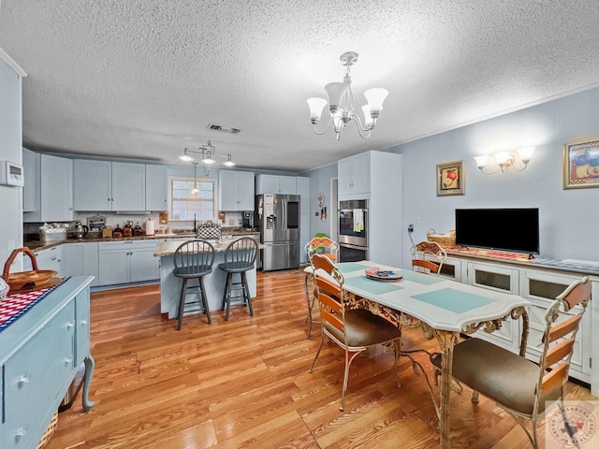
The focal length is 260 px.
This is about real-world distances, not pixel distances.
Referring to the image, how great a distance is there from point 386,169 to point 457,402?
9.89 feet

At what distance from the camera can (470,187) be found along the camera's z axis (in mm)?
3182

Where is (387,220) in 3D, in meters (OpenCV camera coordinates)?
(1.34, -0.06, 4.01)

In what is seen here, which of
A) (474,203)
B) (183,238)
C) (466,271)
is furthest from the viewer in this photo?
(183,238)

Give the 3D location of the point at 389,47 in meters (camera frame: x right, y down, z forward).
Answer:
(0.59, -1.16, 1.71)

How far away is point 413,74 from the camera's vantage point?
2053 mm

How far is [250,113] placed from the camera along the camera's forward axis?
9.47ft

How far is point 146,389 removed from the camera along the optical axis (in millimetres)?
1976

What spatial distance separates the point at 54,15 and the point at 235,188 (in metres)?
4.50

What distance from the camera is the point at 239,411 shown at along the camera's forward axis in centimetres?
177

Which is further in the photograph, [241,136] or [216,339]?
[241,136]

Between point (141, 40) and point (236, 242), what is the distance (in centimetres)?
228

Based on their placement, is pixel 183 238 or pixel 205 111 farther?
pixel 183 238

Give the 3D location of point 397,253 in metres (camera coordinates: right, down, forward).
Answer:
(1.52, 0.46, 4.07)

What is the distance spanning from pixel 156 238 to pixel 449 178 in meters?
4.91

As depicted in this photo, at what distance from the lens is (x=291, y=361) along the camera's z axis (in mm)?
2352

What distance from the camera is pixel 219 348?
2.59 metres

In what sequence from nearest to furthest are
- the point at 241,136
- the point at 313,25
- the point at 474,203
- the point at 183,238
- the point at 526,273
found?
the point at 313,25
the point at 526,273
the point at 474,203
the point at 241,136
the point at 183,238

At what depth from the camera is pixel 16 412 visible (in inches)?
35.7

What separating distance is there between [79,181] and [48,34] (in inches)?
148

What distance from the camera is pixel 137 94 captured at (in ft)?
7.90

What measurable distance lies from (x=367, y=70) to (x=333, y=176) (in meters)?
3.76
